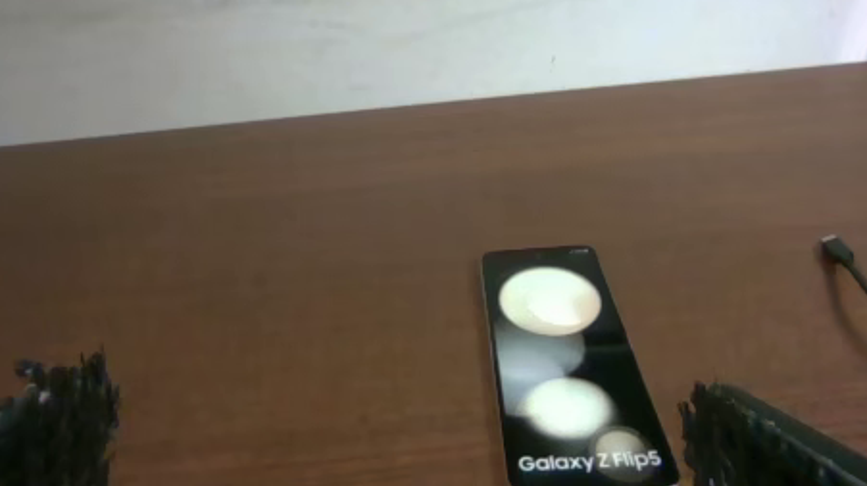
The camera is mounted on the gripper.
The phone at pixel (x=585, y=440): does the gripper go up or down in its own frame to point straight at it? Down.
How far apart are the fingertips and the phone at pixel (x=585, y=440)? Roughly 21.0 centimeters.
